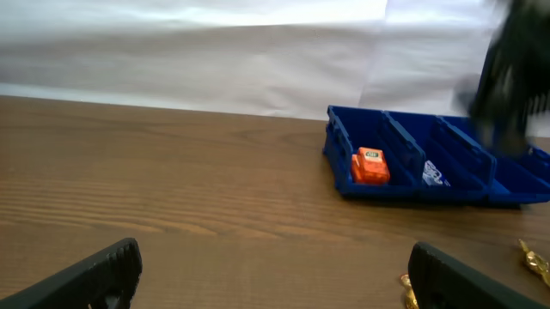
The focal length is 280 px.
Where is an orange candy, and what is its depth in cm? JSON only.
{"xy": [370, 165], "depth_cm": 39.3}
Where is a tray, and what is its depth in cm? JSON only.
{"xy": [481, 193], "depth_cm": 37.4}
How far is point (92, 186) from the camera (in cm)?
37.2
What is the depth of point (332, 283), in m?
0.278
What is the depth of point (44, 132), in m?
0.479
